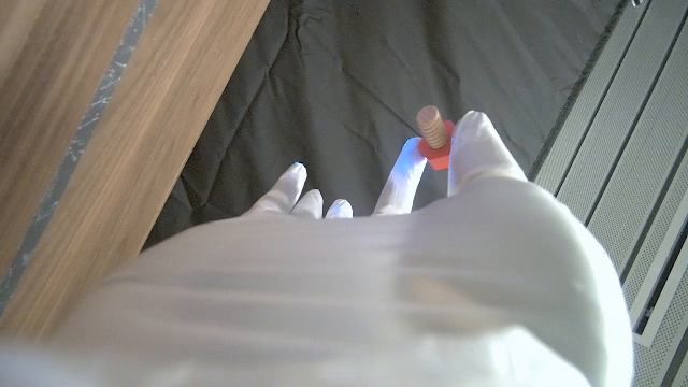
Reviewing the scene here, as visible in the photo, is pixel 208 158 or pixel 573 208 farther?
pixel 573 208

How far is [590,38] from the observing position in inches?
28.85

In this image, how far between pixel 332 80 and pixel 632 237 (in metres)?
1.503

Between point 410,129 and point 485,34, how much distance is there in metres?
0.319

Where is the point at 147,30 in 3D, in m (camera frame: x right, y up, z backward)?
(-0.194, 0.153, -0.231)

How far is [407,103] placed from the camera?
0.580 m

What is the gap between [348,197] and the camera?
56.2 cm

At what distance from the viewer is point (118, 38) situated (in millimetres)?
206

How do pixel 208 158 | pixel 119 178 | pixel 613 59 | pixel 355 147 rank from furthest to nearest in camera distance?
pixel 613 59
pixel 355 147
pixel 208 158
pixel 119 178

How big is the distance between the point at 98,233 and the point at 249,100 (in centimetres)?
31.3

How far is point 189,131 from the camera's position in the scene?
1.351ft

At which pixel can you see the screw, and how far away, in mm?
[434, 134], 130 mm

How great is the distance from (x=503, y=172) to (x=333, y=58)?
1.730 feet

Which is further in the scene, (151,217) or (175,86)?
(151,217)

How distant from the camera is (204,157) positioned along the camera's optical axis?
1.556 ft

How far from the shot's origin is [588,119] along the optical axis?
1.394m

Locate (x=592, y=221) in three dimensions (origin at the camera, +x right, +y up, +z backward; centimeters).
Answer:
(121.0, -9.4, -118.5)

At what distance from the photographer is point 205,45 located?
335mm
